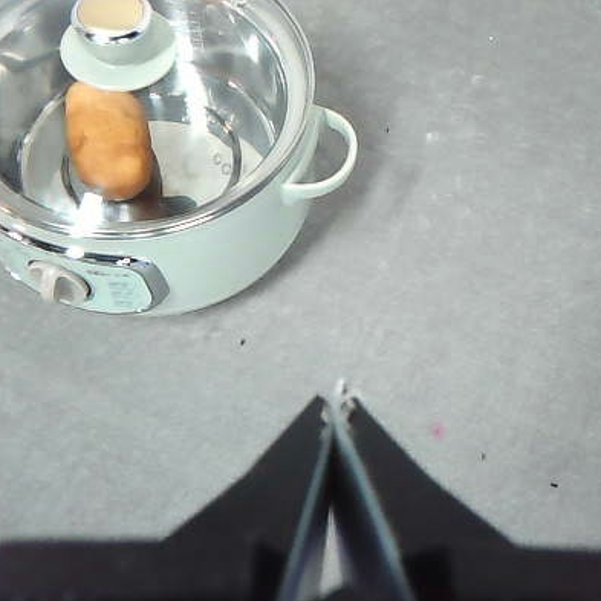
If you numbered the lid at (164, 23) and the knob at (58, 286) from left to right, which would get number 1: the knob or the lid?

the knob

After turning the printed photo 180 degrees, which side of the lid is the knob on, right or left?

right

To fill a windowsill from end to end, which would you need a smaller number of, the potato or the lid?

the lid

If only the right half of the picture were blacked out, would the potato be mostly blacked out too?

no

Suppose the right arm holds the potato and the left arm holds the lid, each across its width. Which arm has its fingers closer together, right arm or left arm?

right arm

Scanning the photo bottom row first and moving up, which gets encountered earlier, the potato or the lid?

the potato

